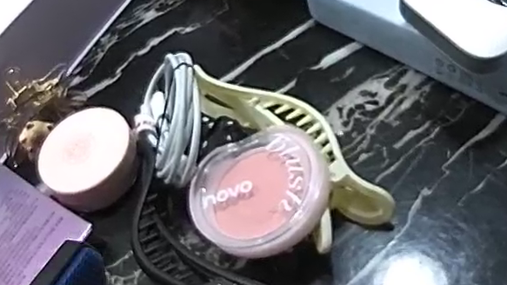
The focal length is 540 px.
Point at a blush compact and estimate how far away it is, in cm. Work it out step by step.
Location: (259, 194)
Endpoints: (192, 223), (327, 168)
Size in pixels = sqrt((327 - 192)^2 + (223 - 168)^2) = 146 px
Actual size ≈ 5.6 cm
Depth = focal length * actual size / size in pixels = 540 * 5.6 / 146 = 20.7 cm
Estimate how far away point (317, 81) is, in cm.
27.5
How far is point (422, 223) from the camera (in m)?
0.214
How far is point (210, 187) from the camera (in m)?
0.206
